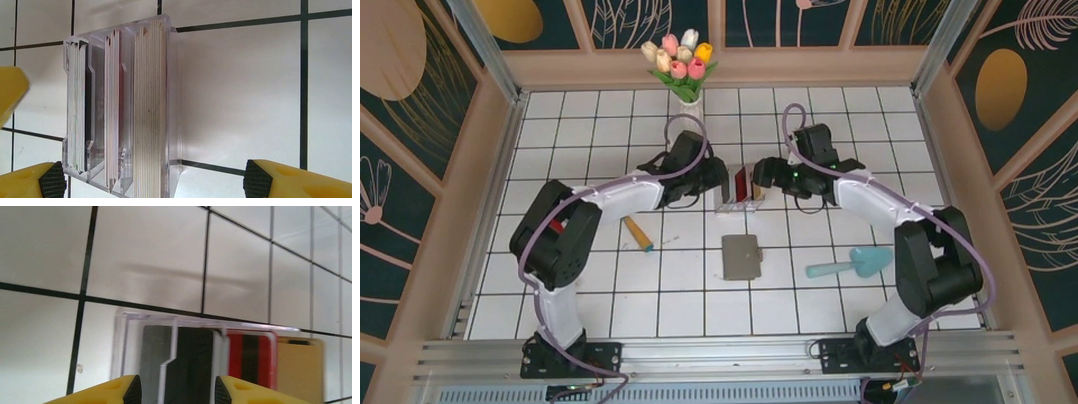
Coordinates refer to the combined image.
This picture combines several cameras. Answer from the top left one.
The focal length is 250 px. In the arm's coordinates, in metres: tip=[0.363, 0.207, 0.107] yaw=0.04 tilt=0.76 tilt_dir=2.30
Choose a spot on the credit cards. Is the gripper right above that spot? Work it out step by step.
Credit cards: at (111, 117)
Where the gripper would land: (223, 140)
Offset right in the picture ≈ -0.048 m
Offset up in the picture ≈ 0.019 m
Picture right, in the arm's axes = (cos(yaw), sin(yaw)) = (cos(0.04), sin(0.04)) = (0.999, 0.040)
Picture up, in the arm's axes = (-sin(yaw), cos(yaw)) = (-0.040, 0.999)
Move = offset right · picture right + offset up · picture up = -0.048 · (0.999, 0.040) + 0.019 · (-0.040, 0.999) = (-0.049, 0.017) m
Goal = tip + move = (0.363, 0.207) + (-0.049, 0.017) = (0.314, 0.224) m
Length of the move = √((-0.049)² + 0.017²) = 0.052 m
Lined up (within 0.02 m)? 0.052 ≥ 0.02, so no
